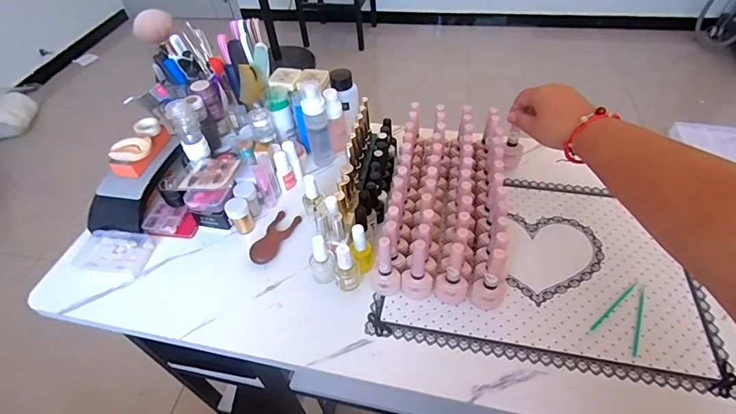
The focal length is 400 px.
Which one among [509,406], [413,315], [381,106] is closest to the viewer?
[509,406]

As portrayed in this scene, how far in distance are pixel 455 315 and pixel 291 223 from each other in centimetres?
25.5

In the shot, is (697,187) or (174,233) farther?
(174,233)

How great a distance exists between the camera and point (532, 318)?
0.47 metres

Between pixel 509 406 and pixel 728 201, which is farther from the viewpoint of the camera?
pixel 509 406

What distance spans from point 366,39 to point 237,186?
235.0cm

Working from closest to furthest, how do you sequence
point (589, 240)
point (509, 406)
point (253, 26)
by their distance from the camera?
point (509, 406), point (589, 240), point (253, 26)

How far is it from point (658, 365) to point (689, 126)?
37.4 centimetres

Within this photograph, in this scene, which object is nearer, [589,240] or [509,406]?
[509,406]

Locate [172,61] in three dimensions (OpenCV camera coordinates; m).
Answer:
(-0.319, -0.238, 0.654)

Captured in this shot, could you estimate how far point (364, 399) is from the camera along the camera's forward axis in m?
0.59

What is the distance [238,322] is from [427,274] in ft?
0.77

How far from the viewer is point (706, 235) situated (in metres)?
0.33

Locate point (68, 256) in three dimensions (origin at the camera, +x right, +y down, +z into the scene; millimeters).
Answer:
(-415, 69, 557)

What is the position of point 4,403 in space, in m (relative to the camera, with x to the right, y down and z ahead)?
(-1.063, 0.575, 1.174)

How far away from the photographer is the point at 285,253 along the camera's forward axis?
0.54m

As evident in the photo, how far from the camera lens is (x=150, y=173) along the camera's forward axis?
0.58 meters

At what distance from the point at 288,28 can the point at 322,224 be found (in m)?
2.20

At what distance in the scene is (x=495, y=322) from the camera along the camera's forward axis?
18.36 inches

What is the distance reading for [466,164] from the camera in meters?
0.51

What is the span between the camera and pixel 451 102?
2103 millimetres

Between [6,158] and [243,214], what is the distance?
6.665ft

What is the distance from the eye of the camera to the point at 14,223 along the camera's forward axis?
65.37 inches
